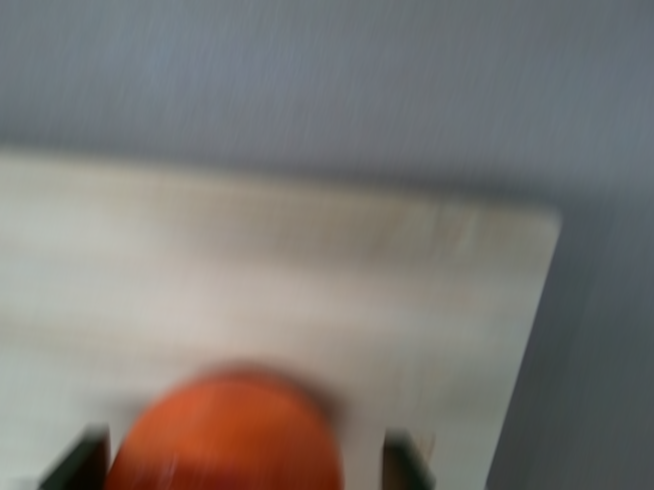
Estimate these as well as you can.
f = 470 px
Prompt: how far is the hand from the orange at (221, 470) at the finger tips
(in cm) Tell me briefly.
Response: The straight-line distance between the gripper tips and the orange at (221, 470) is 4.2 cm.

